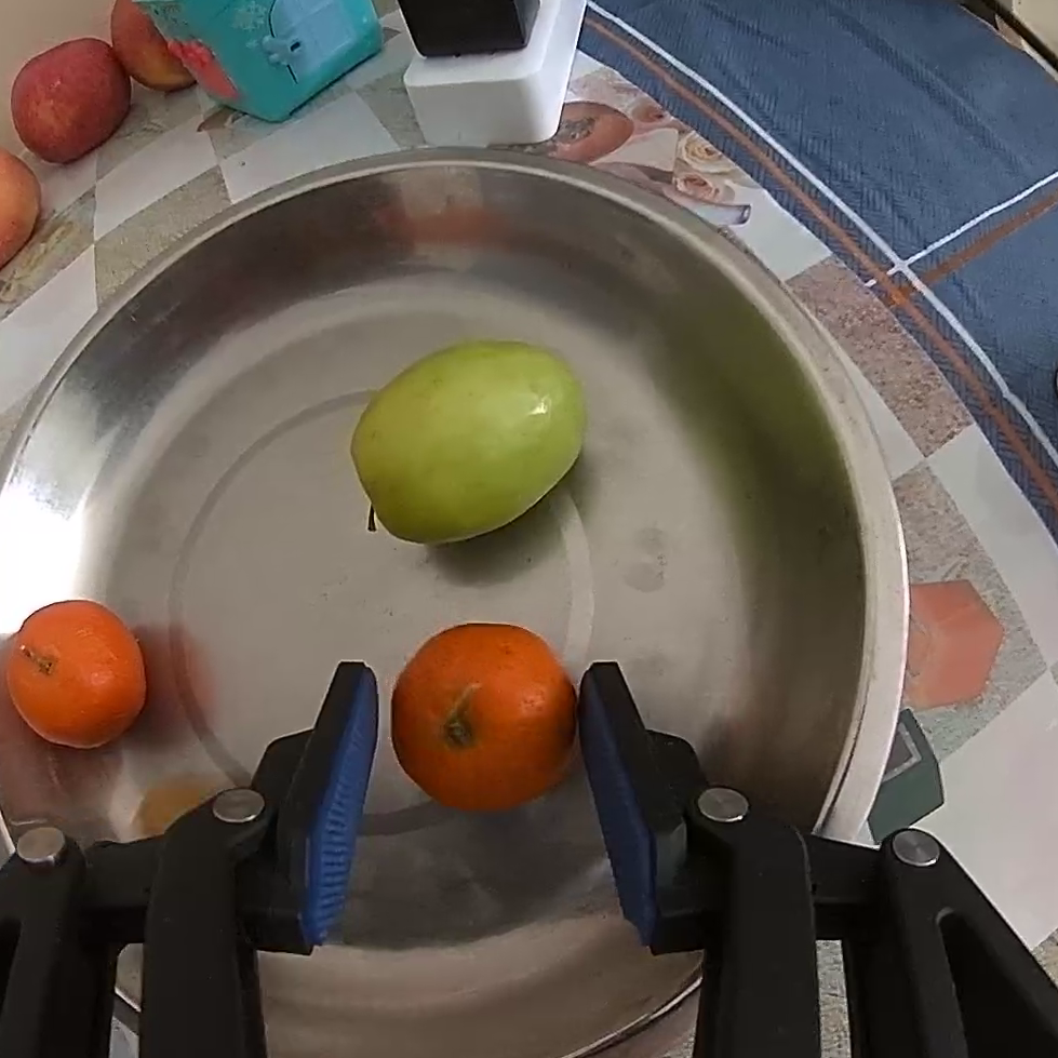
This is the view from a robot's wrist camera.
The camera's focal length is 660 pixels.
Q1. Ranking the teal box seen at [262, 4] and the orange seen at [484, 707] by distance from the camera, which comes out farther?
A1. The teal box

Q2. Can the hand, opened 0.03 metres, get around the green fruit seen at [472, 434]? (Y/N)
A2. N

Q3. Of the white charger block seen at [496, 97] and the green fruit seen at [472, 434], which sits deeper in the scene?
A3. The white charger block

